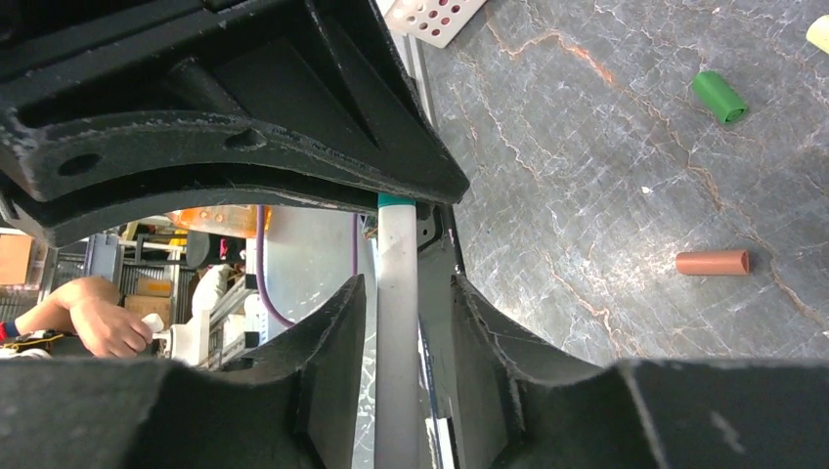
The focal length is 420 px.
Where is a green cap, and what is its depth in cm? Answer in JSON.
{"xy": [718, 97], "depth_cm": 22.4}
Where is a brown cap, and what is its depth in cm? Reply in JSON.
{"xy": [709, 263], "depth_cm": 21.7}
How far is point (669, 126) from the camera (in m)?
0.251
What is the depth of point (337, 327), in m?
0.095
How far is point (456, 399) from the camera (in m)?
0.357
